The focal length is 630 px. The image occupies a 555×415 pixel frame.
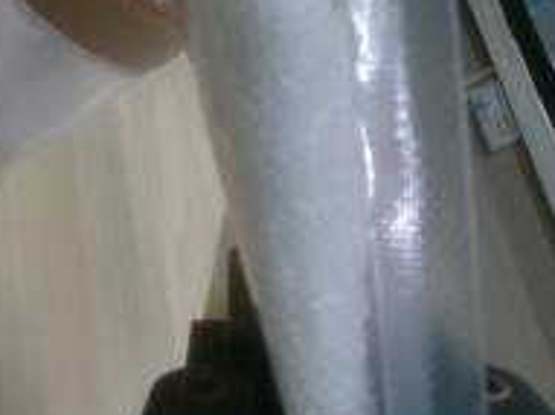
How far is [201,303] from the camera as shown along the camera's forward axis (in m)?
0.269

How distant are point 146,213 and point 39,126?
94mm

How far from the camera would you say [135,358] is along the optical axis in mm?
223

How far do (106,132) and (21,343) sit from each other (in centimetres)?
10.5

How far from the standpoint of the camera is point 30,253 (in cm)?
20.3

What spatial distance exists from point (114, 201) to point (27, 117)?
0.273ft

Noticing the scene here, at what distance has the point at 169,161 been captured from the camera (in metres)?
0.293

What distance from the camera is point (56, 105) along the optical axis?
16.7cm

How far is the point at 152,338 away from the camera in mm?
235

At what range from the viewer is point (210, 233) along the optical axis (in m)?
0.298

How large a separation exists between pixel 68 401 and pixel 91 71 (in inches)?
4.05

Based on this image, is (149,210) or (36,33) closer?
(36,33)

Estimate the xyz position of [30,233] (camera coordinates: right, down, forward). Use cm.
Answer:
(-8.2, 0.9, 20.6)

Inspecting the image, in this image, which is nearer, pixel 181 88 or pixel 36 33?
pixel 36 33

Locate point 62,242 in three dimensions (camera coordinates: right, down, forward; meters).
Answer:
(-0.075, 0.012, 0.217)

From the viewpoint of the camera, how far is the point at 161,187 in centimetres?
27.9

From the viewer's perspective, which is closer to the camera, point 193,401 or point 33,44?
point 193,401
